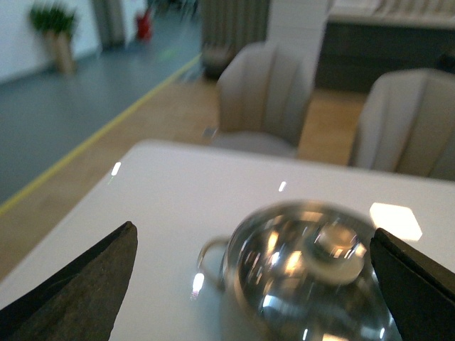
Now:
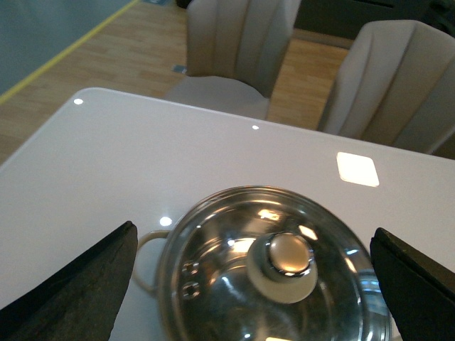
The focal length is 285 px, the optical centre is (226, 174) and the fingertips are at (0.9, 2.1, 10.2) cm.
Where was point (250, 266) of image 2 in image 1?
[305, 253]
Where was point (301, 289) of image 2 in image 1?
[350, 269]
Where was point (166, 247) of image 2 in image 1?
[228, 248]
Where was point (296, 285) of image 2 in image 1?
[345, 265]
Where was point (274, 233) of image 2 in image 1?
[321, 226]
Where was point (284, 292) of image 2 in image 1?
[336, 271]
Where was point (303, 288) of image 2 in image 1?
[351, 268]
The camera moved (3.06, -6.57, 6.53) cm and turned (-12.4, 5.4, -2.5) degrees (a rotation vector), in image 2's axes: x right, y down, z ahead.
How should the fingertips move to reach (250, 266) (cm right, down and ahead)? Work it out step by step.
Same point in image 1: (305, 253)
Lens distortion: small
With the camera's turn undone = (305, 253) rotated by (12.4, -5.4, 2.5) degrees = (272, 191)
Shift in y = 191 − 266 = -75 px
Pixels from centre = 191 − 174 = 17 px
Depth = (focal length × move down − pixels from centre × move ahead) ÷ shift = (285 × (-6.57) − 17 × 6.53) ÷ (-75) = (-1872.45 − 111.01) ÷ (-75) = -1983.46 ÷ (-75) = 26.4 cm
Right of the camera = (x − centre x) × depth ÷ focal length = (250 − 226) × 26.4 ÷ 285 = 2.2 cm
Down from the camera = (y − centre y) × depth ÷ focal length = (266 − 174) × 26.4 ÷ 285 = 8.5 cm
From the fingertips = (right, down, depth) − fingertips = (2.2, 8.5, 26.4) − (0.9, 2.1, 10.2) = (1.3, 6.4, 16.2) cm
Between the fingers? no
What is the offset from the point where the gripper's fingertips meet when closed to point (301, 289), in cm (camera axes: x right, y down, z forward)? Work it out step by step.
Same point in image 1: (350, 269)
Lens distortion: small
With the camera's turn undone = (350, 269) rotated by (12.4, -5.4, 2.5) degrees = (312, 206)
Shift in y = 206 − 289 = -83 px
Pixels from centre = 206 − 174 = 32 px
Depth = (focal length × move down − pixels from centre × move ahead) ÷ shift = (285 × (-6.57) − 32 × 6.53) ÷ (-83) = (-1872.45 − 208.96) ÷ (-83) = -2081.41 ÷ (-83) = 25.1 cm
Right of the camera = (x − centre x) × depth ÷ focal length = (301 − 226) × 25.1 ÷ 285 = 6.6 cm
Down from the camera = (y − centre y) × depth ÷ focal length = (289 − 174) × 25.1 ÷ 285 = 10.1 cm
From the fingertips = (right, down, depth) − fingertips = (6.6, 10.1, 25.1) − (0.9, 2.1, 10.2) = (5.7, 8.0, 14.9) cm
Between the fingers? no
